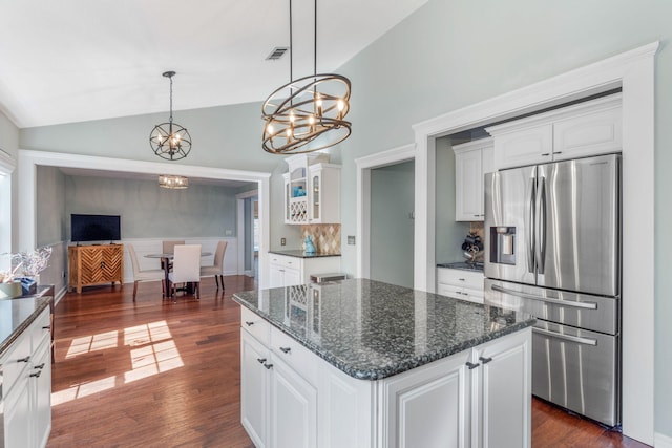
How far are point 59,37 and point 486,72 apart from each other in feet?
10.2

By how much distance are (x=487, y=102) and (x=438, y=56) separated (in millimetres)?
822

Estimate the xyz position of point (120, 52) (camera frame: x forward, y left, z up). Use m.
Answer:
(2.72, 1.69, 1.34)

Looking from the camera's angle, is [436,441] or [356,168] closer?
[436,441]

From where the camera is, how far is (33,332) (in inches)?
63.6

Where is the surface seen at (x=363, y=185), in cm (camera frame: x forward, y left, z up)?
(443, -35, 49)

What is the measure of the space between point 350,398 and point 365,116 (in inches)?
146

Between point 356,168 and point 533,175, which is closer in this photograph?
point 533,175

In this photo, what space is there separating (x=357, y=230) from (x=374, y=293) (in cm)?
238

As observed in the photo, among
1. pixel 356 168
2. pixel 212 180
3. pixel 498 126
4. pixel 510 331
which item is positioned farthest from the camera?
pixel 212 180

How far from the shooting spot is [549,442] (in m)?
2.11

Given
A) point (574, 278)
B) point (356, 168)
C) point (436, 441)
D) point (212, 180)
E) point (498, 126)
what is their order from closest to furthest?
point (436, 441) < point (574, 278) < point (498, 126) < point (356, 168) < point (212, 180)

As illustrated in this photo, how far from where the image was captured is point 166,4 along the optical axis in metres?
2.30

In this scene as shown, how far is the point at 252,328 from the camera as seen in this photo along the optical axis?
192 cm

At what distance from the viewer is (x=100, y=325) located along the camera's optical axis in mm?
4449

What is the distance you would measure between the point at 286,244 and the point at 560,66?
14.3ft

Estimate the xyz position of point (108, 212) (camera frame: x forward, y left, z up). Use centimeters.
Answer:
(758, 495, 25)

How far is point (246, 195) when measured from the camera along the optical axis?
8.44m

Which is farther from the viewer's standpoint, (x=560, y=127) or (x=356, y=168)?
(x=356, y=168)

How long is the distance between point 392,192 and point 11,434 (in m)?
4.09

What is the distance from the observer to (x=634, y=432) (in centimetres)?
206

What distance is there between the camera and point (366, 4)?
10.5 ft

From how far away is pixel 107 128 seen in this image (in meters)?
4.35
